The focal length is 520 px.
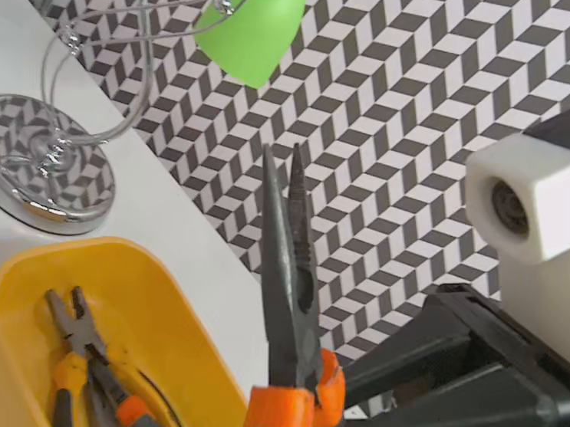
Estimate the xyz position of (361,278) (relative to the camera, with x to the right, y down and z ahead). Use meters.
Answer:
(0.092, 0.077, 0.664)

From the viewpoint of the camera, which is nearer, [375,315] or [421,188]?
[421,188]

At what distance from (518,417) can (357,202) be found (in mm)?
472

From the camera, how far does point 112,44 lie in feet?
2.17

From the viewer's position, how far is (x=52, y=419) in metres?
0.33

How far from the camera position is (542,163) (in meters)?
0.16

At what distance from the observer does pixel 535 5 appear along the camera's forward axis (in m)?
0.54

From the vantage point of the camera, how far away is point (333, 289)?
676mm

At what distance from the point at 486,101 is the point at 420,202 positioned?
0.12 m

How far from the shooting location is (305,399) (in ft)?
0.50

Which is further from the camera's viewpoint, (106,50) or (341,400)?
(106,50)

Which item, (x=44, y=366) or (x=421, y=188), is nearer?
(x=44, y=366)

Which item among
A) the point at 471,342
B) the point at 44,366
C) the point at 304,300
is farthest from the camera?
the point at 44,366

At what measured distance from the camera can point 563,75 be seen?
55.3 cm

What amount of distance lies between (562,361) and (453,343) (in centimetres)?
3.5

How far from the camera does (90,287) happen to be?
0.41m

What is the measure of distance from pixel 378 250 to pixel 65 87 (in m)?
0.42

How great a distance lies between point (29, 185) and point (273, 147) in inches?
12.10

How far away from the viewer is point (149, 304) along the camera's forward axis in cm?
41.9

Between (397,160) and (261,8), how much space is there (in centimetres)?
25.2

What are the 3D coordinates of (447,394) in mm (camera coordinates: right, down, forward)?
(54, 58, 185)

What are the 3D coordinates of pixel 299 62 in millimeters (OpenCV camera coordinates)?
(16, -165, 613)

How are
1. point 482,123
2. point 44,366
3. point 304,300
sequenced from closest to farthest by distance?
1. point 304,300
2. point 44,366
3. point 482,123
